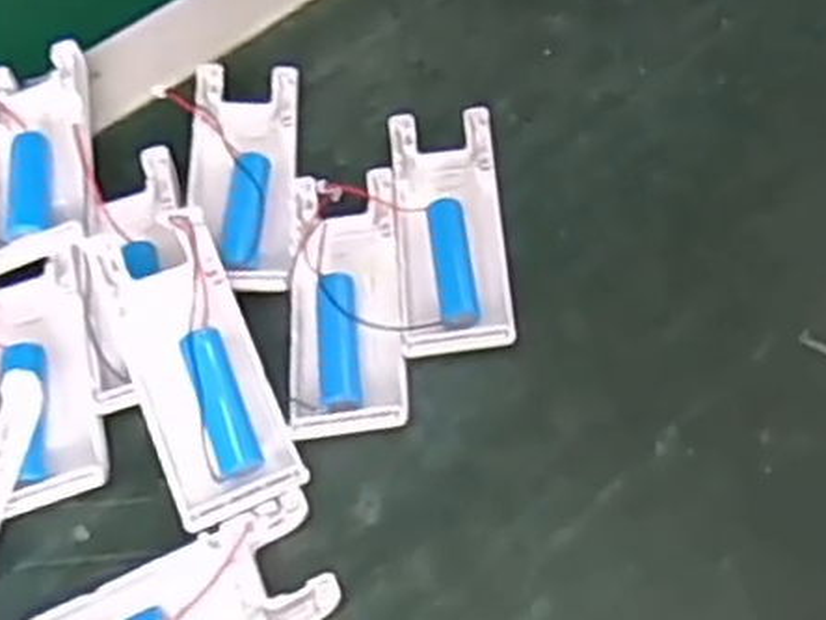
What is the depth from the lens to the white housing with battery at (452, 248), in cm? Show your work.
Edge pixels: (407, 113), (431, 357)
True span parallel to the image plane ≈ 9.1 cm
Apparent span = √((431 - 407)² + (357 - 113)²) = 245 px
Focal length ≈ 1060 px
Distance from the camera = focal length × true span / apparent span = 1060 × 9.1 / 245 = 39.4 cm
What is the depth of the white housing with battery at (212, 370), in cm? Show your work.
Edge pixels: (112, 235), (222, 522)
True span parallel to the image plane ≈ 10.3 cm
Apparent span = √((222 - 112)² + (522 - 235)²) = 307 px
Distance from the camera = focal length × true span / apparent span = 1060 × 10.3 / 307 = 35.6 cm
